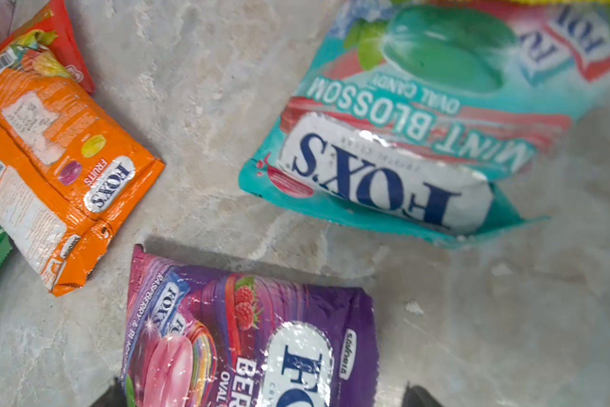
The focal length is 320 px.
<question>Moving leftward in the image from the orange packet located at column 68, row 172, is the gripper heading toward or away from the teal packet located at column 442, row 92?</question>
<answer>away from</answer>
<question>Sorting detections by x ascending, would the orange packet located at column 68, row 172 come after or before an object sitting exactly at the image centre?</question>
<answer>before</answer>
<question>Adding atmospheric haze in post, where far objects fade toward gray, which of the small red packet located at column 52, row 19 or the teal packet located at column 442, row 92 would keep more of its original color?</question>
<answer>the teal packet</answer>
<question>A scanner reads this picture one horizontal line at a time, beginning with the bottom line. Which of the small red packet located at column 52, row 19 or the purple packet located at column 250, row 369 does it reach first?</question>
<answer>the purple packet</answer>
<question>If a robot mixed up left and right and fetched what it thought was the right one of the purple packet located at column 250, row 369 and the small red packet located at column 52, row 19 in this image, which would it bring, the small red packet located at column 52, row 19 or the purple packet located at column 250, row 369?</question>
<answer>the small red packet</answer>
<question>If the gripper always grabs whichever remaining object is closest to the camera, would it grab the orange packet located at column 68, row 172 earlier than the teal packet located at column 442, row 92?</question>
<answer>no</answer>
